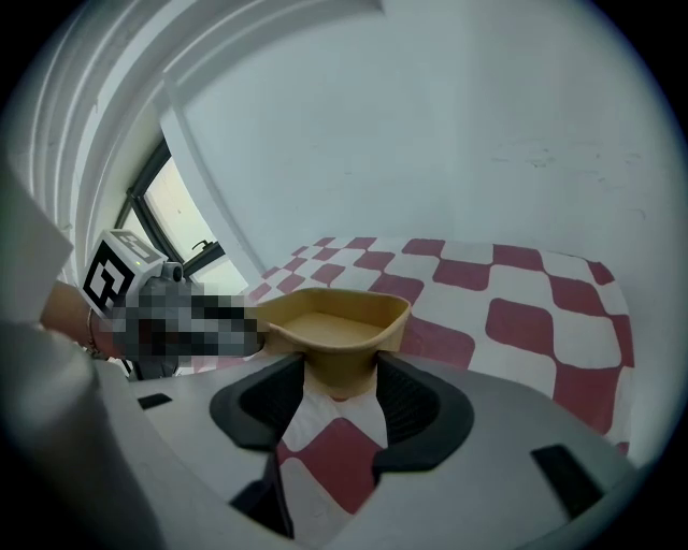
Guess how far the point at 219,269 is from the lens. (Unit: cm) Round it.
About 107 centimetres.
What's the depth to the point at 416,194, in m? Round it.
Approximately 0.59 metres.
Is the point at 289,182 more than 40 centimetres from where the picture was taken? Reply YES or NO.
YES
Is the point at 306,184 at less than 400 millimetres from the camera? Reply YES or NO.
NO
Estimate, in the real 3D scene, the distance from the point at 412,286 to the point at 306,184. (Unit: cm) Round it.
Straight line: 55 centimetres.
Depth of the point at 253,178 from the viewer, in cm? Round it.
I'd estimate 55 centimetres.
